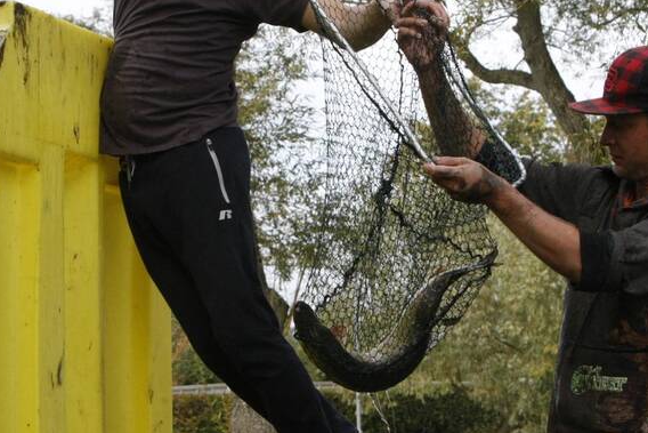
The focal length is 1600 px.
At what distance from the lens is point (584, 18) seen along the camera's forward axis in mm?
16816

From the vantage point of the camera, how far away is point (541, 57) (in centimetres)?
1982

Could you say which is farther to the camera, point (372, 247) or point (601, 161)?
point (601, 161)

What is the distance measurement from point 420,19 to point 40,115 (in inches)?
45.2

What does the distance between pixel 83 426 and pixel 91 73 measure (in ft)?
2.84

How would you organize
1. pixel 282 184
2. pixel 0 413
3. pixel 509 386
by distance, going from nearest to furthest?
pixel 0 413
pixel 282 184
pixel 509 386

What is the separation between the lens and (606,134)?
403 centimetres

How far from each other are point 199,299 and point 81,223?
1.22 ft

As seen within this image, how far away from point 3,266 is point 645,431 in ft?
5.18

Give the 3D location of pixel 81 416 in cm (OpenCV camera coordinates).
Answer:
(-57, 47, 379)

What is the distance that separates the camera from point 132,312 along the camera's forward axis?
415 cm

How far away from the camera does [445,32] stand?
440 centimetres

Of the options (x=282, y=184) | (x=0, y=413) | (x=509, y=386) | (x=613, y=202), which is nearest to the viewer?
(x=0, y=413)

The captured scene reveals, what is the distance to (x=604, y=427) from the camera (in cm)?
394

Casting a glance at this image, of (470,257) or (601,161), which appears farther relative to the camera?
(601,161)

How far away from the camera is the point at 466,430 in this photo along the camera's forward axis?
4212 cm

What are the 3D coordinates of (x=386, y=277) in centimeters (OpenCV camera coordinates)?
(18, 17, 453)

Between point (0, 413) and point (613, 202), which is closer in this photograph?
point (0, 413)

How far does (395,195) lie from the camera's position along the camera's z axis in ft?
15.0

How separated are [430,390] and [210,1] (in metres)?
32.6

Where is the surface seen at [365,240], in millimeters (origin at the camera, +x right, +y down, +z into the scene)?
(117, 67, 4494)

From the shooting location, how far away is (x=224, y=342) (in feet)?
13.1

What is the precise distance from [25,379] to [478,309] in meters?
29.7
